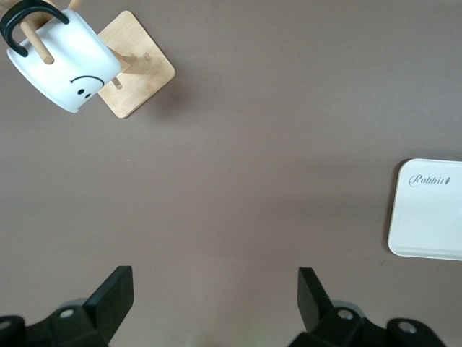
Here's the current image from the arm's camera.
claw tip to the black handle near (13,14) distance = 326 mm.
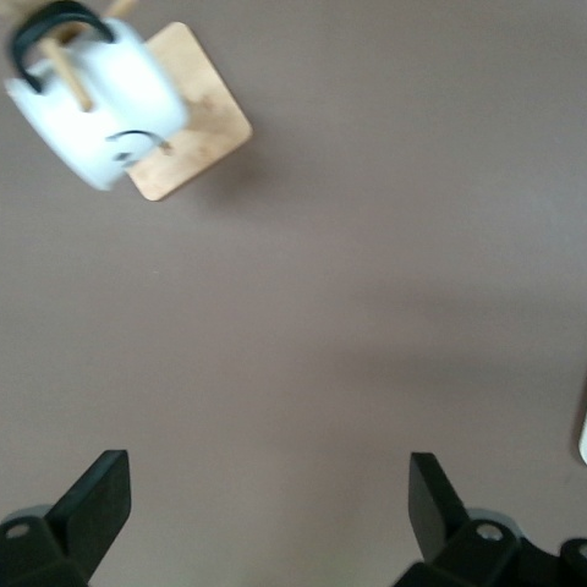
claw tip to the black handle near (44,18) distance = 294 mm.
